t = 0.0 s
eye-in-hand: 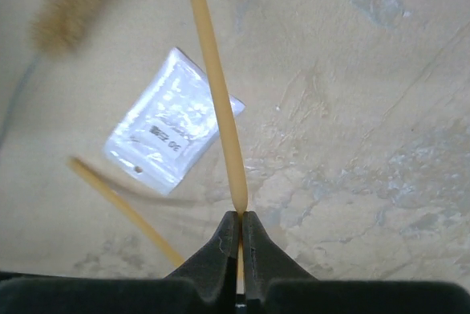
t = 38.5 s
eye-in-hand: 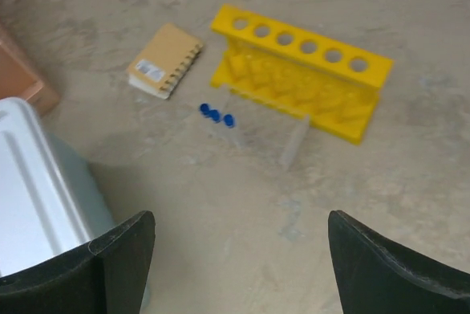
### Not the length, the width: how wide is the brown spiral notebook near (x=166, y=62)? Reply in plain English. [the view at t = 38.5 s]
About 11.4 cm across.

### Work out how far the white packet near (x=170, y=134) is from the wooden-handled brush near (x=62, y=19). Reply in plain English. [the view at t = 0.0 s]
Straight line: 9.5 cm.

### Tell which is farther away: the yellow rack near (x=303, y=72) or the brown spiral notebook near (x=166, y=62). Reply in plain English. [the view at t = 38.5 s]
The more distant is the brown spiral notebook.

